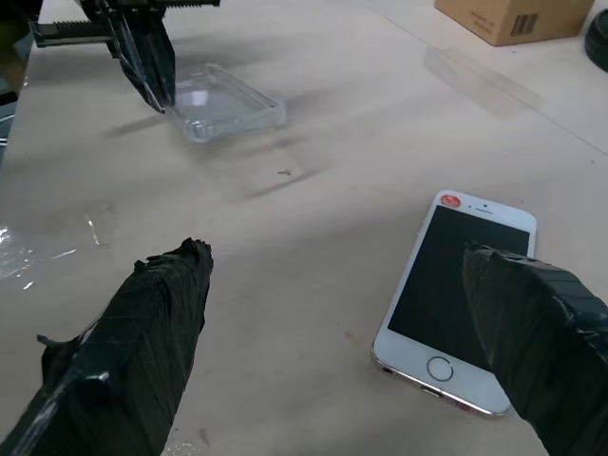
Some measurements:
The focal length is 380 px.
### Estimate the distance from the camera to the spot at column 502, row 370.
About 0.080 m

### Estimate the distance from the camera to the spot at column 260, row 358.
About 0.156 m

### Estimate the distance from the camera to the spot at column 235, row 434.
About 0.136 m

